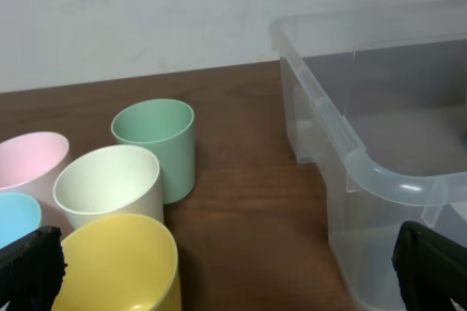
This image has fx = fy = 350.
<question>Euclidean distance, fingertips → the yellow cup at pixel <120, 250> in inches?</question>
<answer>roughly 6.1 in</answer>
